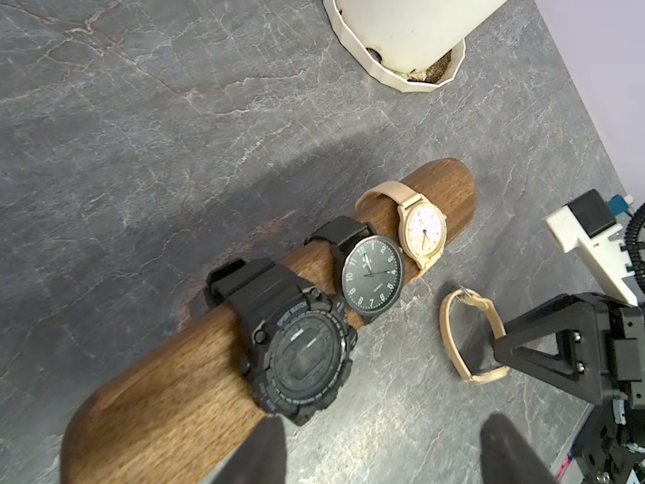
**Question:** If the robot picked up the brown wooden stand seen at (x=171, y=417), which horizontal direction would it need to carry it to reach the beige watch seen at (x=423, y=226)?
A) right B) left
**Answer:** A) right

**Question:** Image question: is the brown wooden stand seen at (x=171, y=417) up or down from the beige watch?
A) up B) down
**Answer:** B) down

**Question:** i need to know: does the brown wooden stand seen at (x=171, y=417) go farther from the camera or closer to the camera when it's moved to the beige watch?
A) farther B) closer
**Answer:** A) farther

